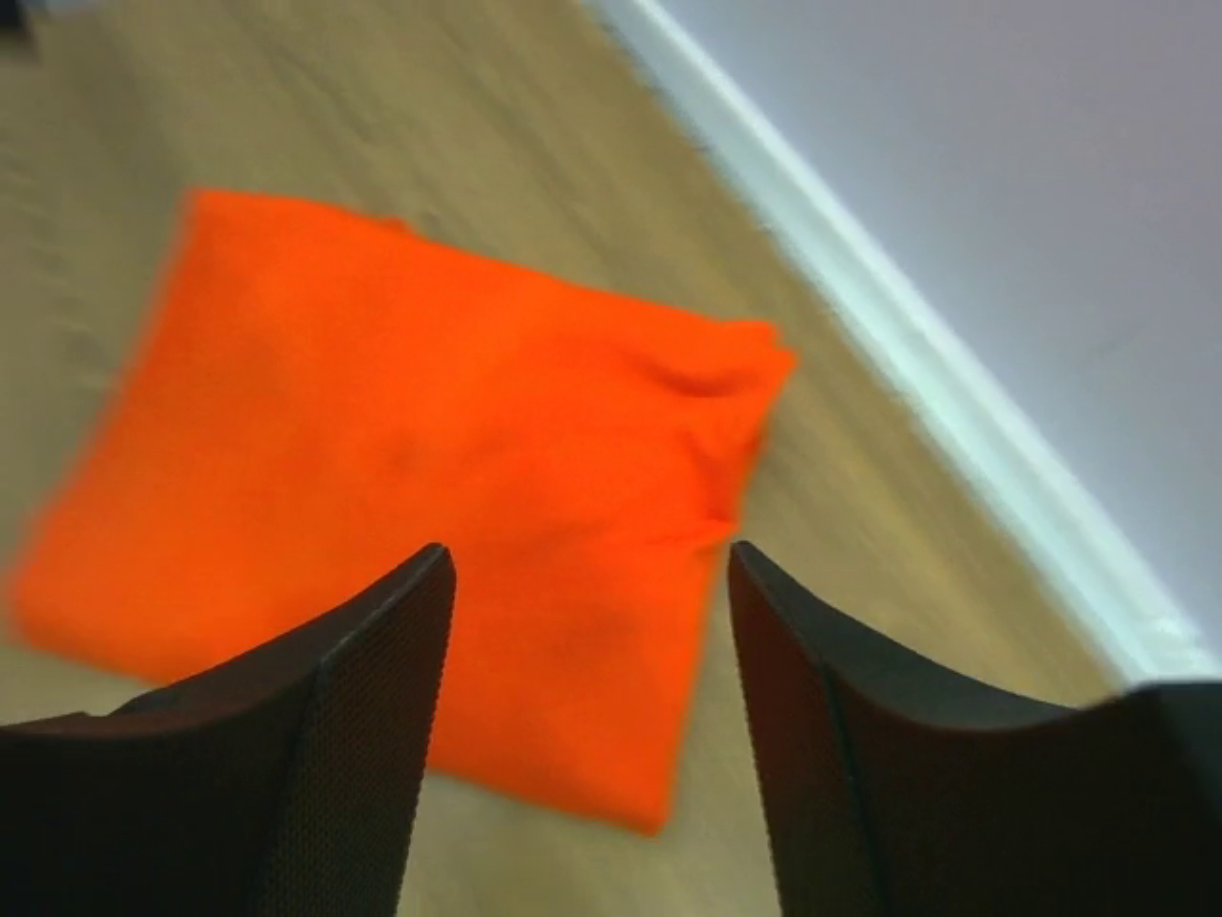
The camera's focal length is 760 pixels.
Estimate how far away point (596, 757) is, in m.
0.249
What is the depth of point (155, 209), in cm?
36.6
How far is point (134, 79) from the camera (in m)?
0.400
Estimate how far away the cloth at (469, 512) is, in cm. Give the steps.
Actual span ≈ 24.8 cm
Edges: (108, 412), (711, 580)
Span in the image = √((711 − 108)² + (580 − 412)²) = 626 px
Depth = focal length × actual span ÷ span in the image = 760 × 24.8 ÷ 626 = 30.1 cm
